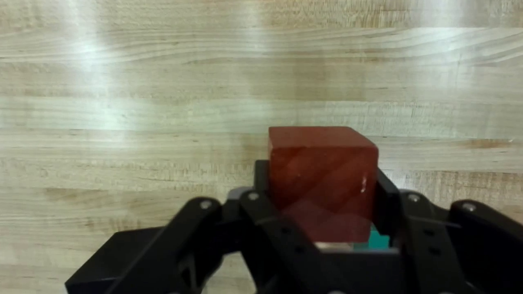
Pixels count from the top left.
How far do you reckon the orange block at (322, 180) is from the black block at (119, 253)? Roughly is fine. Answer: 17 centimetres
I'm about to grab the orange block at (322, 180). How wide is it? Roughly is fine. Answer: 5 centimetres
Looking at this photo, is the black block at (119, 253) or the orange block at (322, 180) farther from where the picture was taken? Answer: the black block
